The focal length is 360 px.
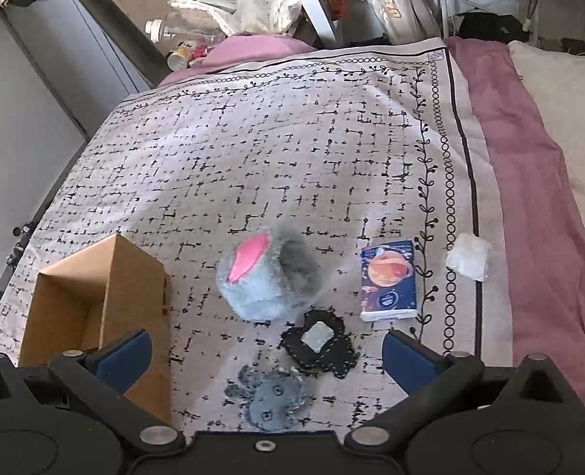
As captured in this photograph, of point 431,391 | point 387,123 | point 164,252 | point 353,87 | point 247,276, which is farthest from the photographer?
point 353,87

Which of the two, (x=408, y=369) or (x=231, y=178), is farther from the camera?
(x=231, y=178)

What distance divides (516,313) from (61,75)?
1.857 meters

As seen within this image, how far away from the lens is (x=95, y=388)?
6.6 cm

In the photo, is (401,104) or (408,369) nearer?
(408,369)

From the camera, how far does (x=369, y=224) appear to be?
1.244 ft

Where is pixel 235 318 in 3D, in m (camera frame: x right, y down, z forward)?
(-0.057, 0.082, 0.352)

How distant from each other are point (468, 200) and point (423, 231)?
70 millimetres

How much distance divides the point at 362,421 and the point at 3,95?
1.785 m

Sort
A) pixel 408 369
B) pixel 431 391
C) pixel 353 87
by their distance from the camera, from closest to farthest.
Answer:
pixel 431 391 → pixel 408 369 → pixel 353 87

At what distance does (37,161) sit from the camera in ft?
4.505

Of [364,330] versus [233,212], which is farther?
[233,212]

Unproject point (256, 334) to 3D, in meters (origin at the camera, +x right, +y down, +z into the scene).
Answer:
(-0.034, 0.093, 0.336)

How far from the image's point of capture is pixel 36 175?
1.378 meters

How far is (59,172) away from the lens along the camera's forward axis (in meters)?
1.507

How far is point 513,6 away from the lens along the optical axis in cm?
77.6

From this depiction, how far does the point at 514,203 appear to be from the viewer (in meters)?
0.336

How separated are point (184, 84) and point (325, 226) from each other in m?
0.517

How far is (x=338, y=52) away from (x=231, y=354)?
1.820ft

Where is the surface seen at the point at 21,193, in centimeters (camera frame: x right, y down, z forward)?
(-122.8, -21.2, 130.0)

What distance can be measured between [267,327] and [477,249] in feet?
0.695

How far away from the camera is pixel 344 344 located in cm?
30.4

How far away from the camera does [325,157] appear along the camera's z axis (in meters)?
0.451
